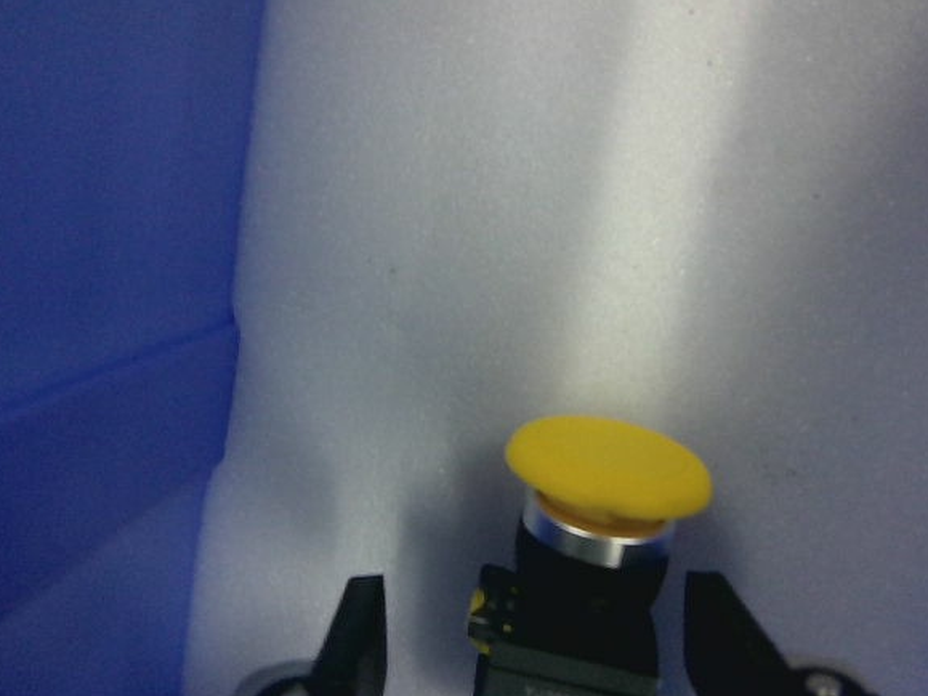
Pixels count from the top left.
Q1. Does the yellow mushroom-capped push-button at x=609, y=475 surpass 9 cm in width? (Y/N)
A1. N

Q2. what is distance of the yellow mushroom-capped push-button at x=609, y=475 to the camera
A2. Approx. 142 mm

